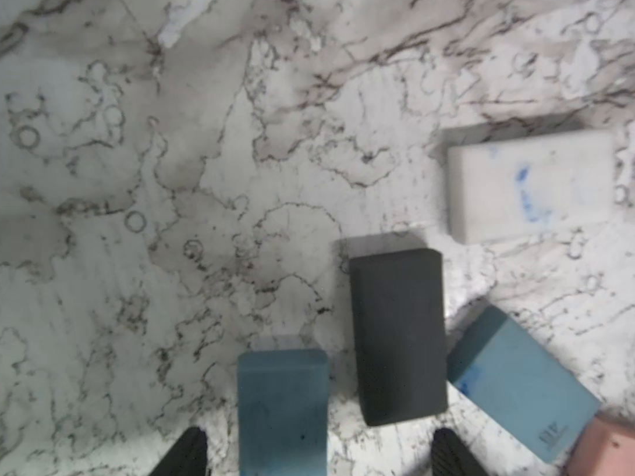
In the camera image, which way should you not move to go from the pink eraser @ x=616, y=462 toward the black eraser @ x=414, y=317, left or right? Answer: right
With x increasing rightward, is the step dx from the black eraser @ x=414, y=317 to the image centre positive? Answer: no
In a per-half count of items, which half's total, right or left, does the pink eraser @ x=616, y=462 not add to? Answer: left
